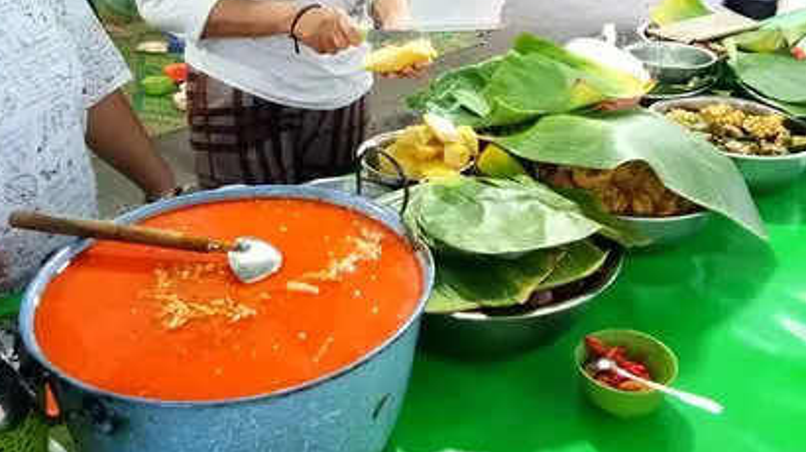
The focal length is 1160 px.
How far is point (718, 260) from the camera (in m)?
1.78
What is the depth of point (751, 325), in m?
1.64
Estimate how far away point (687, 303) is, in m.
1.67
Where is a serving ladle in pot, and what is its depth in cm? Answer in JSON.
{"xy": [236, 254], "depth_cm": 131.8}
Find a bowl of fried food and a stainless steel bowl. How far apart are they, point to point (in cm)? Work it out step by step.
Bowl of fried food: at (751, 138), depth ≈ 200.0 cm
Stainless steel bowl: at (514, 325), depth ≈ 144.9 cm
Difference in the image plane ≈ 47.7 cm
Depth difference = 200.0 - 144.9 = 55.1 cm
Straight-line distance = sqrt(difference in the image plane^2 + depth difference^2) = sqrt(47.7^2 + 55.1^2) = 72.9 cm
